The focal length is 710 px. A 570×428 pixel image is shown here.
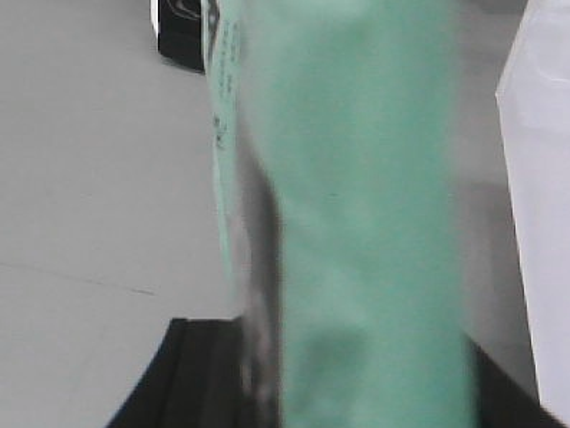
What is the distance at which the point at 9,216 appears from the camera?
1.473 meters

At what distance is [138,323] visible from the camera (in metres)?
1.311

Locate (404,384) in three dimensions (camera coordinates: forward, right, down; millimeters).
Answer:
(71, 12, 17)

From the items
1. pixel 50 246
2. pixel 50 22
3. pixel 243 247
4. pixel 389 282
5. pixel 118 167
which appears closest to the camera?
pixel 389 282

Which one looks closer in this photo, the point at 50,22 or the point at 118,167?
the point at 118,167

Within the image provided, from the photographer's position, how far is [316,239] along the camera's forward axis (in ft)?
0.229

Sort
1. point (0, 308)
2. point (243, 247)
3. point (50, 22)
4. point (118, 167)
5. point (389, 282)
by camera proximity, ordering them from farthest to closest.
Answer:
point (50, 22) → point (118, 167) → point (0, 308) → point (243, 247) → point (389, 282)

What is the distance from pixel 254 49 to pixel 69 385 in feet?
4.037

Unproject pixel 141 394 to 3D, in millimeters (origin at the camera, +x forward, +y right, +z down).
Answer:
(96, -19, 24)

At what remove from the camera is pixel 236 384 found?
0.100 m

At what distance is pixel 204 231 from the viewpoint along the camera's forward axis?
1482mm

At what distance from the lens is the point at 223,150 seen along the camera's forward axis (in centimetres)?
12.4

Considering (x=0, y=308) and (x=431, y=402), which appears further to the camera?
(x=0, y=308)

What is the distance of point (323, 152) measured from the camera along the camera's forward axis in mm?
66

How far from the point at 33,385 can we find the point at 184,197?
505mm

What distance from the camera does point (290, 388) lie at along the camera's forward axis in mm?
76

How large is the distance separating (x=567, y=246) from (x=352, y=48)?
88.6cm

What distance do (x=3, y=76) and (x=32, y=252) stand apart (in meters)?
0.608

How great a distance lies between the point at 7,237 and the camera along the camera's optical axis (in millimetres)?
1433

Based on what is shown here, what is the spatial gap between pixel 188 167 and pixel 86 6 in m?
0.765

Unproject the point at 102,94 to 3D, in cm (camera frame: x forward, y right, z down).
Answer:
(178.4, -45.6, -30.2)

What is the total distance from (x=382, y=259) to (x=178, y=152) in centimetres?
161.0

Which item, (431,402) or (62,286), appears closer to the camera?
(431,402)
